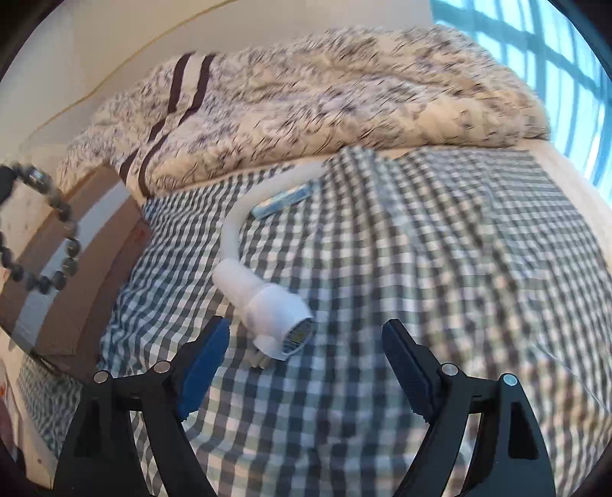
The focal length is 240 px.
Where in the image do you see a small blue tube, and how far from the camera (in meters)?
(283, 199), 0.273 meters

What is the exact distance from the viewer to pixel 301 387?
0.489ft

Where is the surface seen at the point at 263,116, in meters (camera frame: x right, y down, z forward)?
(-0.075, -0.250, 0.362)

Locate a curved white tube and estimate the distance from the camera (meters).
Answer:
[241, 218], 0.279 meters

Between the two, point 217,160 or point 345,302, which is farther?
point 217,160

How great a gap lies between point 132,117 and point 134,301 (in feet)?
2.47

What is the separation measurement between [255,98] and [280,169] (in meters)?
0.35

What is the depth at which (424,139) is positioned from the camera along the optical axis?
11.88 inches

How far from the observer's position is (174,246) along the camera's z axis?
29.5 cm

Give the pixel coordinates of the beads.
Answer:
[57,245]

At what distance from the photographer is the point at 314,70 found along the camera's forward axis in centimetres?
48.7

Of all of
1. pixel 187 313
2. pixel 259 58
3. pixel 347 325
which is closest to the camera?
pixel 347 325

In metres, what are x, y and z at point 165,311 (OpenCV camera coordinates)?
(-0.151, 0.058, 0.219)

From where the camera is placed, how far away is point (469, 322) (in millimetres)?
140

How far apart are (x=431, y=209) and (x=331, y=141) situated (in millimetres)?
193

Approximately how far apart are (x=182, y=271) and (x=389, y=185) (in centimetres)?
27.3

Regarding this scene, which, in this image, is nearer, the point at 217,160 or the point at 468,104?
the point at 468,104

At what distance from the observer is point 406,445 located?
0.10 m

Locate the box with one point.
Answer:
(88, 275)

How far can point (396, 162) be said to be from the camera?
0.30m

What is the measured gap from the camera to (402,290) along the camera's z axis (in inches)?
6.69

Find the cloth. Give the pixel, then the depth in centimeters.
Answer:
[440,268], 17.8 centimeters
